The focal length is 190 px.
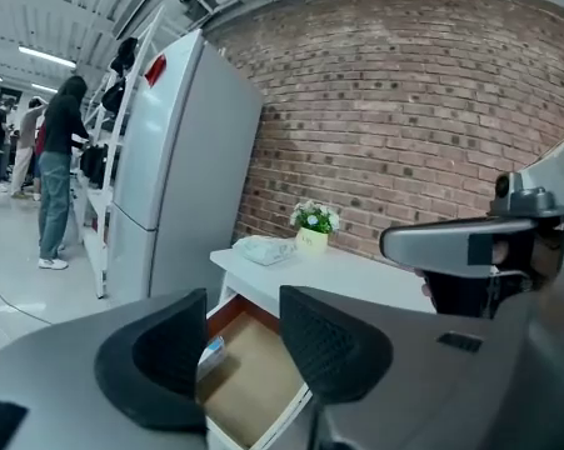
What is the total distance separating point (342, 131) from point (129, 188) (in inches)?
41.10

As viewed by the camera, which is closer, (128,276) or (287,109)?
(128,276)

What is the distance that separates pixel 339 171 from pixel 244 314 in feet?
2.385

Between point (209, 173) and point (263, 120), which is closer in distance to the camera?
point (209, 173)

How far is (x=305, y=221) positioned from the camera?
731 mm

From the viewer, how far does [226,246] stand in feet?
3.531

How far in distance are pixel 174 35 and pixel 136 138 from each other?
0.863 meters

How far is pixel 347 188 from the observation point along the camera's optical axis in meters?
0.868

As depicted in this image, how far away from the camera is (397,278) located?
63.7 cm

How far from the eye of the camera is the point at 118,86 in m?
0.617

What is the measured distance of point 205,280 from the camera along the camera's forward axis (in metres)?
0.992

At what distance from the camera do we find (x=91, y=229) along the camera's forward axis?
1.202 metres

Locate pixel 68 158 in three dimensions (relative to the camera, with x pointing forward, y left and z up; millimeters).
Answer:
(785, 1568, 457)

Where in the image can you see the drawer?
[258, 390]

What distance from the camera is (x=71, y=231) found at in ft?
4.040

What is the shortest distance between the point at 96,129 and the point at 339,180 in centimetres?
210.6

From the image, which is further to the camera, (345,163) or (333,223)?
(345,163)

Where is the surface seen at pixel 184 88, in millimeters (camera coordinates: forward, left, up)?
(521, 344, 508)
